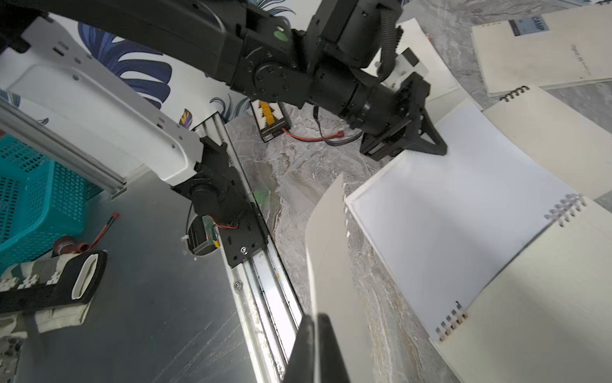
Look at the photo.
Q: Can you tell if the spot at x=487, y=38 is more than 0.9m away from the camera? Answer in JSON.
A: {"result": false}
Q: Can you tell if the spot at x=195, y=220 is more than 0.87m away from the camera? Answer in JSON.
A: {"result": false}
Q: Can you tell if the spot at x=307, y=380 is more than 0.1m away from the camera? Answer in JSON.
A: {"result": false}
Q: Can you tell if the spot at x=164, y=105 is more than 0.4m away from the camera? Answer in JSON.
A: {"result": true}
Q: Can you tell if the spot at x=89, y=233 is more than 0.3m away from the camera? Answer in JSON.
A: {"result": true}
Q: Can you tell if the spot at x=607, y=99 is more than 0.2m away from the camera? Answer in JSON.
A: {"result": true}
